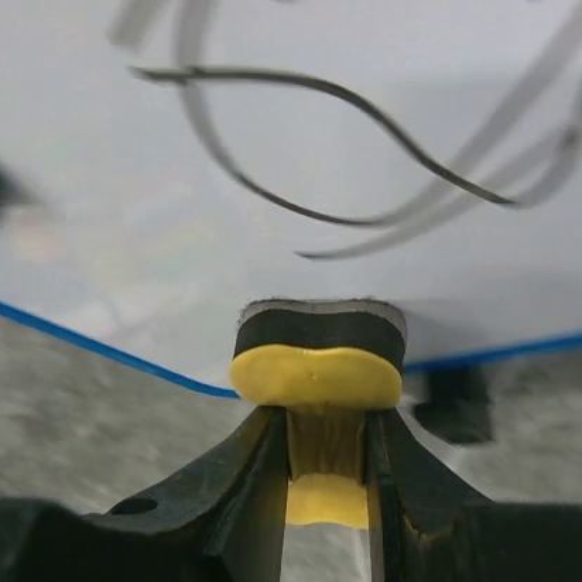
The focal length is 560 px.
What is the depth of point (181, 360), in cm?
14.9
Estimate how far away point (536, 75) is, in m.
0.069
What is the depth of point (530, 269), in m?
0.105
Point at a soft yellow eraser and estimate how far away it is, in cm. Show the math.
Pixel: (317, 375)
Edges: (230, 375), (400, 379)
Span in pixels = √((400 − 230)² + (379 − 375)²) = 170 px
True span ≈ 3.6 cm
Distance = focal length × true span / span in pixels = 560 × 3.6 / 170 = 11.9 cm
